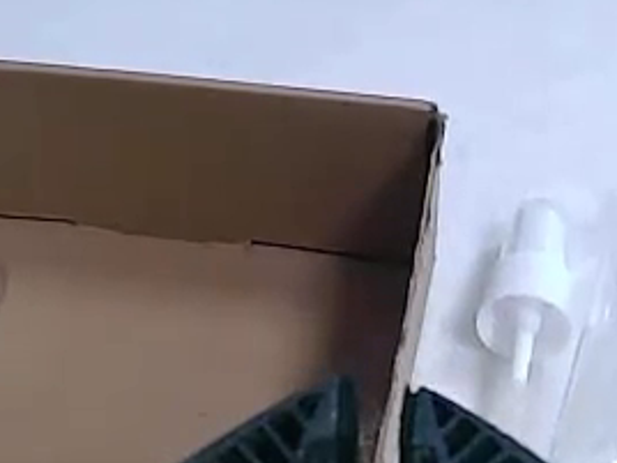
Prompt: Depth to the spot at pixel [134, 268], please.
Response: Roughly 0.29 meters

Prompt: If I'm looking through this camera, how far away is the spot at pixel [49, 210]?
Response: Roughly 0.30 meters

Prompt: Looking at this photo, would you say the spot at pixel [585, 452] is nearer to the camera than the spot at pixel [252, 448]?
Response: No

Prompt: How much distance separates the camera from the spot at pixel [493, 298]?
Response: Roughly 0.25 meters

